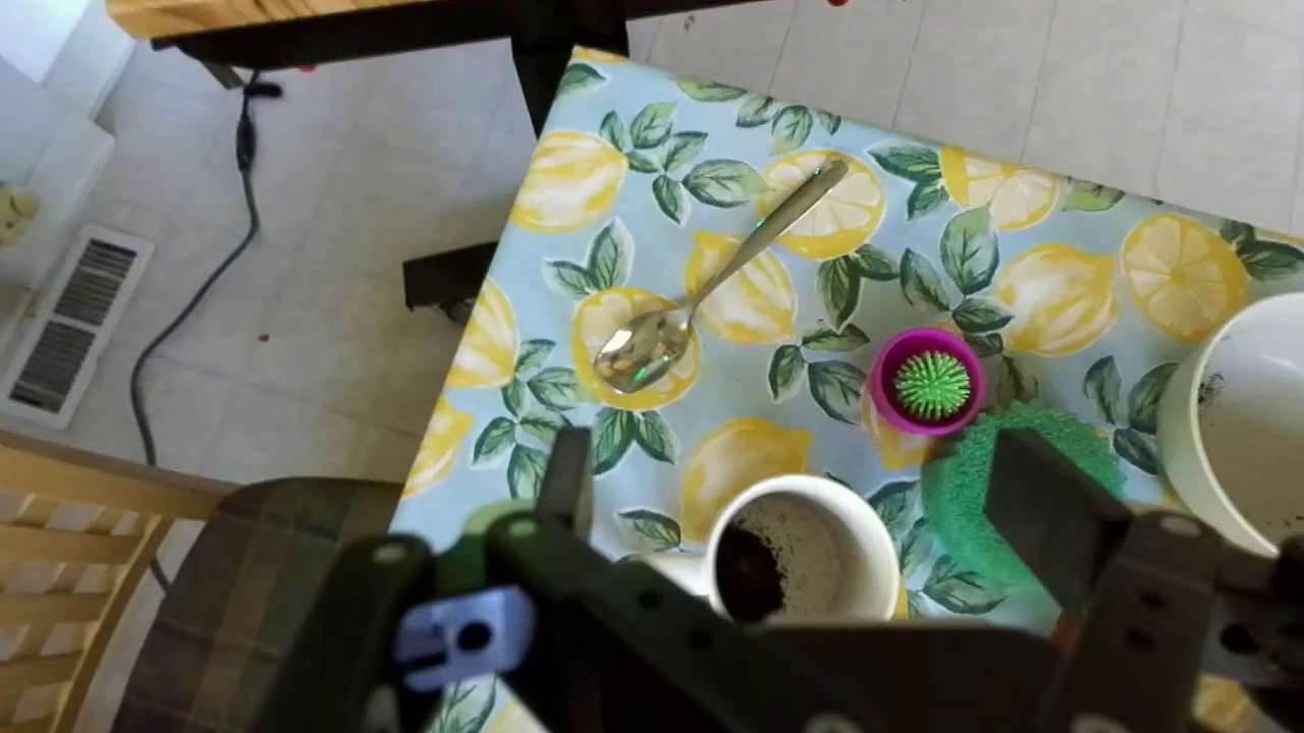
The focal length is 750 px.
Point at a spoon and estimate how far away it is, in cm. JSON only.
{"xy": [645, 347], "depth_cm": 42.0}
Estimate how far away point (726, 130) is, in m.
0.478
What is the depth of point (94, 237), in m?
1.278
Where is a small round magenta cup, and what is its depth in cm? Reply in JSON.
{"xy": [912, 342], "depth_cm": 41.5}
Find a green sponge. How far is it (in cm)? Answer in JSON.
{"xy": [953, 482], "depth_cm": 39.0}
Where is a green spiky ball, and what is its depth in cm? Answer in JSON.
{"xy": [930, 383], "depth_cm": 40.9}
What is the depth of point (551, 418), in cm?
43.4
